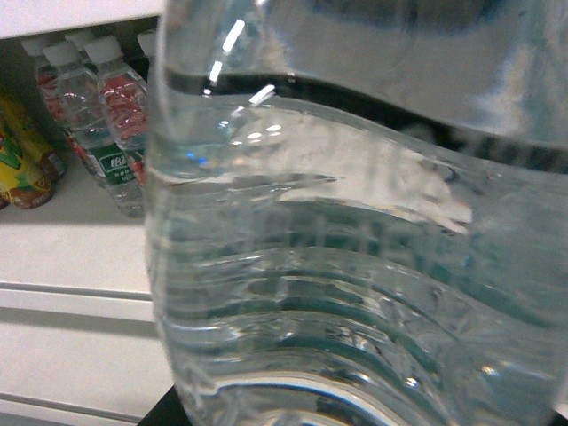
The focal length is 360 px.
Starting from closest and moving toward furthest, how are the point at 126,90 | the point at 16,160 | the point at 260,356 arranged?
the point at 260,356, the point at 126,90, the point at 16,160

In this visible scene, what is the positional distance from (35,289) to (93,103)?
0.240 m

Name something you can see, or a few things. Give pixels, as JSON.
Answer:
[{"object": "close water bottle", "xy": [355, 265]}]

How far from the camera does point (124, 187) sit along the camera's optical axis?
0.459m

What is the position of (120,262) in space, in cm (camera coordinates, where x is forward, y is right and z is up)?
(43.5, -21.2, -5.0)

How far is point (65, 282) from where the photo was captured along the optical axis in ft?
1.390

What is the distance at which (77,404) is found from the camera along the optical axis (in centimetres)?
57.8

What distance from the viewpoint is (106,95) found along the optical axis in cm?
37.2

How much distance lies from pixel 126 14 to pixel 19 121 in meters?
0.473

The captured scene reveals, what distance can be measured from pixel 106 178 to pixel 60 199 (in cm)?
18.0

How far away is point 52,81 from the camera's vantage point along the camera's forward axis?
0.431 m

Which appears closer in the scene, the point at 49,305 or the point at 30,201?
the point at 49,305

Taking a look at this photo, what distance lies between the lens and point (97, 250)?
1.508ft

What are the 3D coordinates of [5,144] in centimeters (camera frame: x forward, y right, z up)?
(50.1, -41.0, 11.2)

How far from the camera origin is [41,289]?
43.2cm

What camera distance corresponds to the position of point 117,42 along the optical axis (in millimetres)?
350

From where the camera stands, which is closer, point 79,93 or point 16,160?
point 79,93

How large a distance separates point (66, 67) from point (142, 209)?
0.618ft
